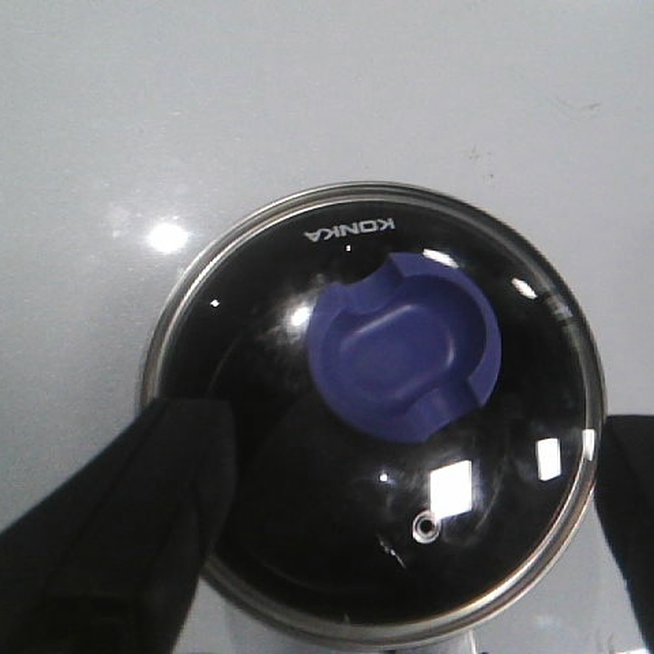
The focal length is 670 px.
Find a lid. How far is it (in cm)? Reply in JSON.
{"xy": [399, 354], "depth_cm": 21.1}
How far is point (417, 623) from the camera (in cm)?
22.6
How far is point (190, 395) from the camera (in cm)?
23.8
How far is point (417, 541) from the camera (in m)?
0.226
